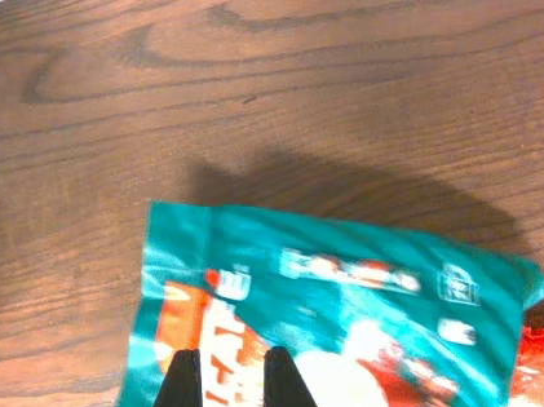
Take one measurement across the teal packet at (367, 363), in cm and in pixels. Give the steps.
Actual size ~ 20.1 cm
Endpoints: (135, 329), (509, 384)
Apparent size = sqrt((509 - 135)**2 + (384 - 329)**2) = 378 px
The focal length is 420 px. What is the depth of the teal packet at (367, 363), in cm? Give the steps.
Distance from the camera = focal length * actual size / apparent size = 420 * 20.1 / 378 = 22.3 cm
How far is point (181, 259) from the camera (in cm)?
24.1
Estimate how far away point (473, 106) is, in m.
0.28
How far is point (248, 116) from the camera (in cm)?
30.8
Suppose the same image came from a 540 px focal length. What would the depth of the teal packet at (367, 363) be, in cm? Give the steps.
Distance from the camera = focal length * actual size / apparent size = 540 * 20.1 / 378 = 28.7 cm
